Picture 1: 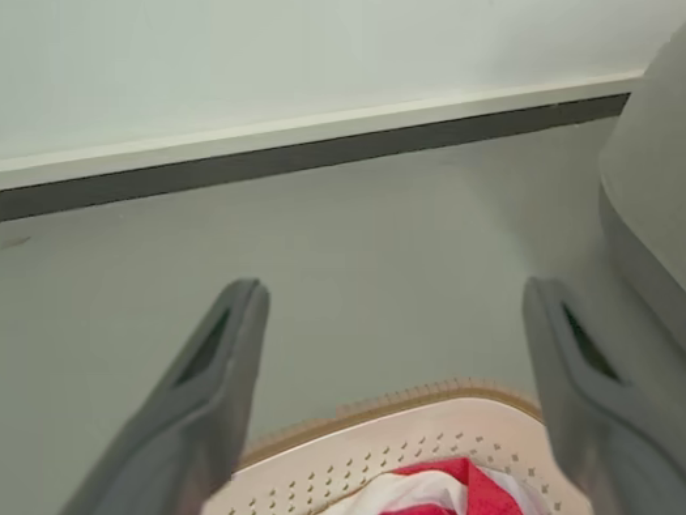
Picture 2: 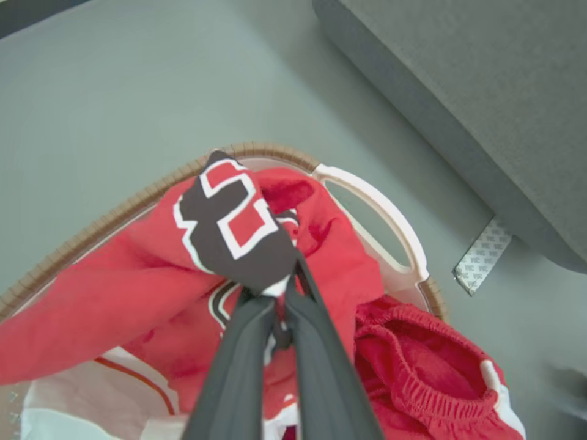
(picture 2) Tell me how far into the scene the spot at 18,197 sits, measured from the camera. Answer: The spot at 18,197 sits about 311 millimeters away.
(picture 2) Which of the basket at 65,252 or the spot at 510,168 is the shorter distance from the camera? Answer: Should be the basket at 65,252.
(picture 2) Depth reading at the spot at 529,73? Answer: Roughly 270 millimeters from the viewpoint.
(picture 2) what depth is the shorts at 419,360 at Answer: 198 millimeters.
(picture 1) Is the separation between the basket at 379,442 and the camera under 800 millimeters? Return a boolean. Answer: true
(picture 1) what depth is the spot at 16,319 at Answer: Roughly 568 millimeters from the viewpoint.
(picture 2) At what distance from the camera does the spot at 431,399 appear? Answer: Its depth is about 165 millimeters.
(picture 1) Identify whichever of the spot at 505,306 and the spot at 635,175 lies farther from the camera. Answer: The spot at 505,306 is more distant.
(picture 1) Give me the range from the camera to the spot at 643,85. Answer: 535 millimeters.
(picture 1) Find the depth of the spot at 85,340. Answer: 560 millimeters from the camera.
